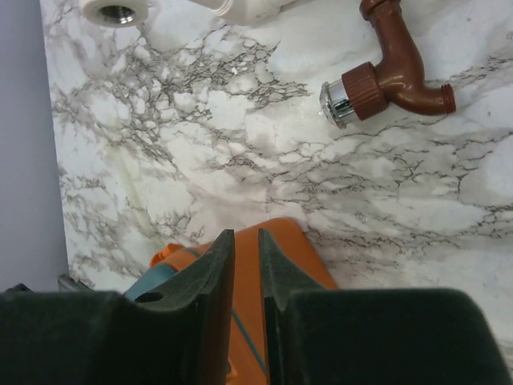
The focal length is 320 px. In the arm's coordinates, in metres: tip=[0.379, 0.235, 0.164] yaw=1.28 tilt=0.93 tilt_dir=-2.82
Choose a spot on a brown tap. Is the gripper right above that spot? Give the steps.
Brown tap: at (367, 87)
Going straight down, the gripper lands at: (359, 193)
Error right in the image ~ 0.016 m
Error up in the image ~ 0.080 m
Image right, in the arm's axes = (cos(yaw), sin(yaw)) = (cos(1.28), sin(1.28)) = (0.287, 0.958)
Image up, in the arm's axes = (-sin(yaw), cos(yaw)) = (-0.958, 0.287)
Move = error right * image right + error up * image up = 0.016 * (0.287, 0.958) + 0.080 * (-0.958, 0.287) = (-0.072, 0.038) m
New position = tip + move = (0.379, 0.235) + (-0.072, 0.038) = (0.307, 0.273) m
Length of the move = sqrt((-0.072)**2 + 0.038**2) = 0.081 m
Lined up (within 0.02 m)? 0.081 >= 0.02, so no
